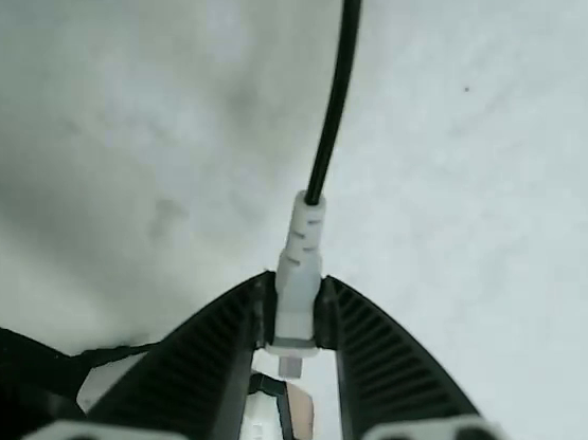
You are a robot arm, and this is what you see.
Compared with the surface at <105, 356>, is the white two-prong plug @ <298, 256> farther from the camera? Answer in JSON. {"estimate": false}
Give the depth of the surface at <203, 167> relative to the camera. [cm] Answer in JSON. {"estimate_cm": 15.4}
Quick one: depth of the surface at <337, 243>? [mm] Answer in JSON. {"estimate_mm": 166}
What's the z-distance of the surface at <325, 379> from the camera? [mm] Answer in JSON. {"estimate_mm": 220}
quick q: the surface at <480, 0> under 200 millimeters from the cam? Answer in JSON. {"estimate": true}
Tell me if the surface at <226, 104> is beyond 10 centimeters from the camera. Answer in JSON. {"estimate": true}
